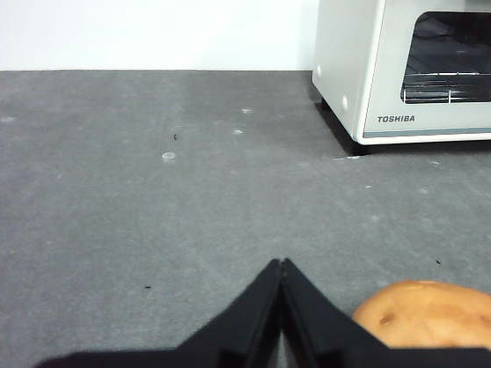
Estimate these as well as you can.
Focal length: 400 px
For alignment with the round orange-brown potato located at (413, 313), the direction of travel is right.
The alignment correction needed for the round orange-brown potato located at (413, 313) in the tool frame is 6 centimeters right and 5 centimeters down.
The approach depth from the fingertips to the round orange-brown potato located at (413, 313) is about 6 centimeters.
